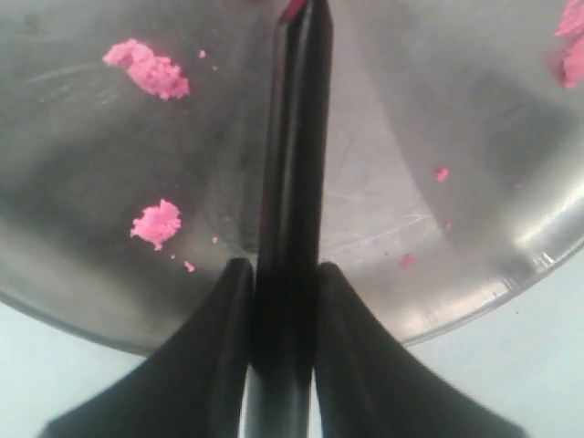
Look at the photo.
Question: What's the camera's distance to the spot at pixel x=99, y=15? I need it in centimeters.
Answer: That's 11.6 centimeters.

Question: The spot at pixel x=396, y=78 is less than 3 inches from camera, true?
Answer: no

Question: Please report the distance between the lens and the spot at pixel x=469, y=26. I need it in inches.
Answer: I'd say 5.3 inches.

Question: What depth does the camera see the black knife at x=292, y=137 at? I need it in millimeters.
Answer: Roughly 115 millimeters.

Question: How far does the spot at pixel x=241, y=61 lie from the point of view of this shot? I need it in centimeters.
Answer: It's about 12.5 centimeters away.

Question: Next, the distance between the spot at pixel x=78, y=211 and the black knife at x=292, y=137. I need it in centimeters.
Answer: About 6.6 centimeters apart.

